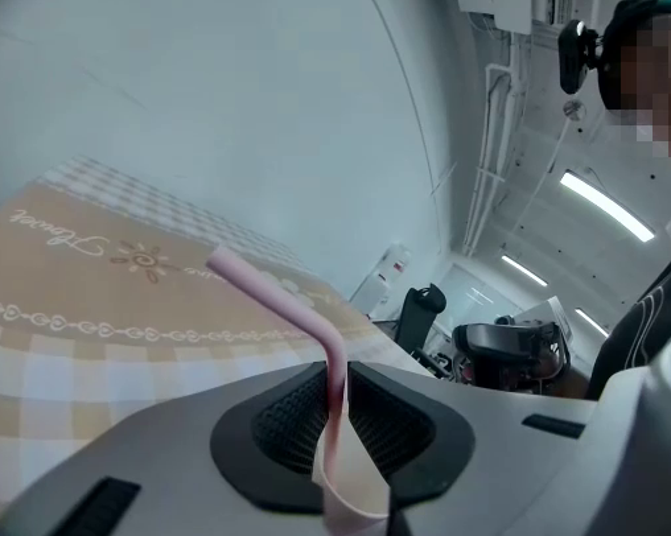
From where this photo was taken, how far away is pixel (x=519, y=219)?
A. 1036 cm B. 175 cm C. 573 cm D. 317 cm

D.

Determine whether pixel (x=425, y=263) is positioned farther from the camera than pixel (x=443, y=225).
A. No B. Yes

B.

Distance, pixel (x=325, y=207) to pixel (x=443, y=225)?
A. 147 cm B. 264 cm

B.

